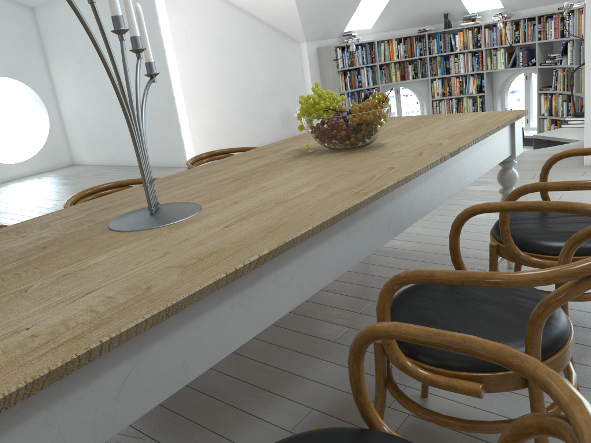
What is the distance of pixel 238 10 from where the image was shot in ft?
24.1

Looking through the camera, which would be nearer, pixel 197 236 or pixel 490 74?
pixel 197 236

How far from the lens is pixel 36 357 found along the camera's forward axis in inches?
30.0

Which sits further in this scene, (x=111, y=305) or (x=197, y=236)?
(x=197, y=236)

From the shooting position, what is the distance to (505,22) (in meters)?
8.32

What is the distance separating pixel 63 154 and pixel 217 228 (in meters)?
8.61

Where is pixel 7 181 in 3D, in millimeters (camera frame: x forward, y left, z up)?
(8151, 4584, 385)

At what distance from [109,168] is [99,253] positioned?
722 centimetres

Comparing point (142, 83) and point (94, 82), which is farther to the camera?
point (94, 82)

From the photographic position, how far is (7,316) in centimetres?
93

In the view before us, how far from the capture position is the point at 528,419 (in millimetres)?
698

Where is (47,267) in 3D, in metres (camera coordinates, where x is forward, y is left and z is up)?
(1.17, 0.57, -0.14)

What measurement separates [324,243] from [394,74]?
8.43 meters

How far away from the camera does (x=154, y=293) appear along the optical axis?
934 millimetres

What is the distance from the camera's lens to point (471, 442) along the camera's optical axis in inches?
60.6

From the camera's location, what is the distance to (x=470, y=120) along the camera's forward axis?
2366mm

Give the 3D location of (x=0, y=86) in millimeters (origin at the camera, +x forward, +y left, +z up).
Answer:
(14380, 8298, 3357)

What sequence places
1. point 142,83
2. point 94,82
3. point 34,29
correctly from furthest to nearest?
point 34,29 > point 94,82 > point 142,83

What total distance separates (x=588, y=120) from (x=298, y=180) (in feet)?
11.6

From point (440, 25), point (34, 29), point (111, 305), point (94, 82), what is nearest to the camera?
point (111, 305)

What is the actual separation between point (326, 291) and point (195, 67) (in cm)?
497

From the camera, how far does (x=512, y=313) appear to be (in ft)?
4.19

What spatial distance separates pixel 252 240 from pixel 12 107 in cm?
1599
